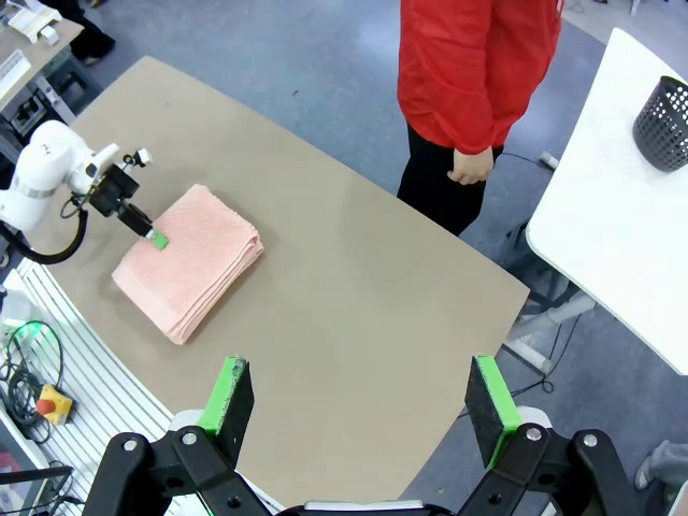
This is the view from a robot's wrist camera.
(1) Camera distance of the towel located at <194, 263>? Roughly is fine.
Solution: 665 millimetres
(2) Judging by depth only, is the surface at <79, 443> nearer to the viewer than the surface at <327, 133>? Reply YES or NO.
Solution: YES
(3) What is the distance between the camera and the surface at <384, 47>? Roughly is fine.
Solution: 2109 millimetres
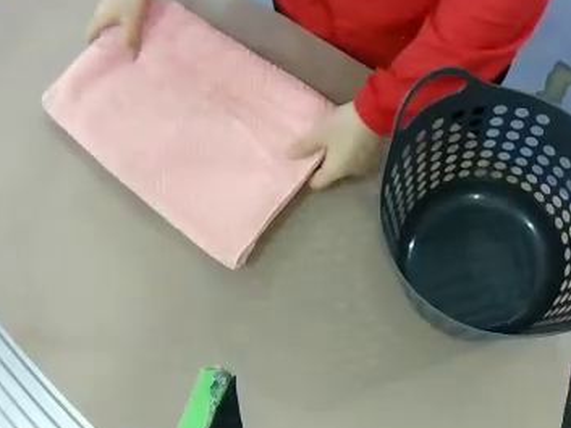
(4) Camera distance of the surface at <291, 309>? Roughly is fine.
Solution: 693 millimetres
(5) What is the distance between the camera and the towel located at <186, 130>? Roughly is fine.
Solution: 771 millimetres
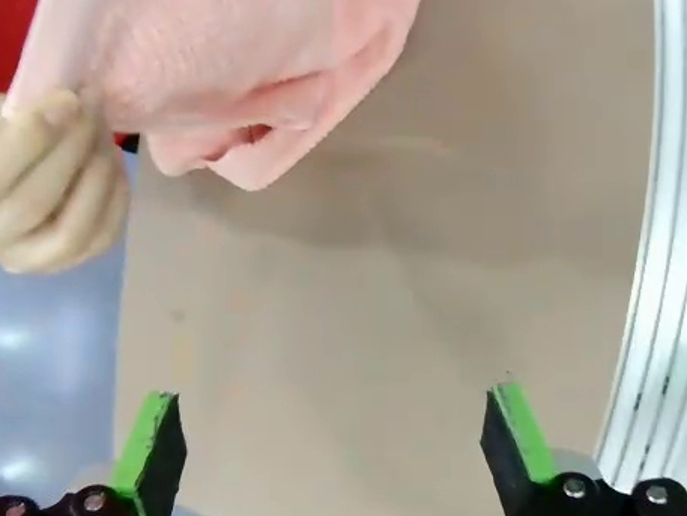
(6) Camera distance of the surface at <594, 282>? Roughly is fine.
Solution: 472 millimetres
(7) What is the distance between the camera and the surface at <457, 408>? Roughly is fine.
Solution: 525 millimetres
